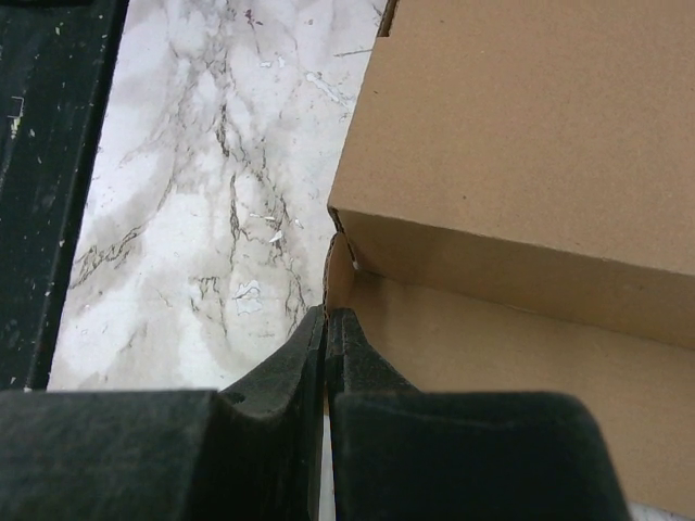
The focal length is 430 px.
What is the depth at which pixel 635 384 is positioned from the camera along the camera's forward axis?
0.145 m

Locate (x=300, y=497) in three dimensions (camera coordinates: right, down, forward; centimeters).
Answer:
(-0.8, 3.8, 6.8)

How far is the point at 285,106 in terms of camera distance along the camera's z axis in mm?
209

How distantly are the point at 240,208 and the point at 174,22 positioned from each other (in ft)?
0.410

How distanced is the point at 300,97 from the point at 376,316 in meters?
0.116

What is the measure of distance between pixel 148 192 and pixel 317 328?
0.439ft

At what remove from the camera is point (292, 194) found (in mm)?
195

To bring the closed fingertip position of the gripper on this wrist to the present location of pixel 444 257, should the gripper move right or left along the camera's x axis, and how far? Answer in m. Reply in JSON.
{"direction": "right", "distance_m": 0.036}

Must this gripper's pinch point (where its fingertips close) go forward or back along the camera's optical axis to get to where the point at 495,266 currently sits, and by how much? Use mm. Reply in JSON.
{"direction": "back", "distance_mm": 21}

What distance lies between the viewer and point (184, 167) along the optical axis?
207 mm

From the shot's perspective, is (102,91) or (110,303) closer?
(110,303)

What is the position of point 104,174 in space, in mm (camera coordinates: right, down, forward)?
(-122, -44, 211)

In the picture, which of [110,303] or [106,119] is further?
[106,119]

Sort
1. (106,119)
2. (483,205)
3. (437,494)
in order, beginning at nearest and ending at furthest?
(437,494), (483,205), (106,119)

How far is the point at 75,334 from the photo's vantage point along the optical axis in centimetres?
18.9

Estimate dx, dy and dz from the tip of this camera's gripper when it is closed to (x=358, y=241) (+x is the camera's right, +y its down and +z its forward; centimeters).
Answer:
(1.0, -2.5, -1.0)

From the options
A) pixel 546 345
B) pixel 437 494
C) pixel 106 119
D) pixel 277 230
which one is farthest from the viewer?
pixel 106 119

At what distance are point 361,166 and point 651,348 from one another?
0.390 feet

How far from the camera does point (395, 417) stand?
33 millimetres

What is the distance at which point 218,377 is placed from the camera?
17.5cm

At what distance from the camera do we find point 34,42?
243 mm

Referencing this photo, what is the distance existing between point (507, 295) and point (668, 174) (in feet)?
0.191

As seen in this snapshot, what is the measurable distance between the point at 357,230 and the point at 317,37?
0.456 feet

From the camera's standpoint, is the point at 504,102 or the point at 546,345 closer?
the point at 504,102

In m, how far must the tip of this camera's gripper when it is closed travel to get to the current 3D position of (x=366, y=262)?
0.024

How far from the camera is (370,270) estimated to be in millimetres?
165

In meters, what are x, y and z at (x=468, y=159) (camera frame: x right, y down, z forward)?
(0.033, -0.029, 0.118)
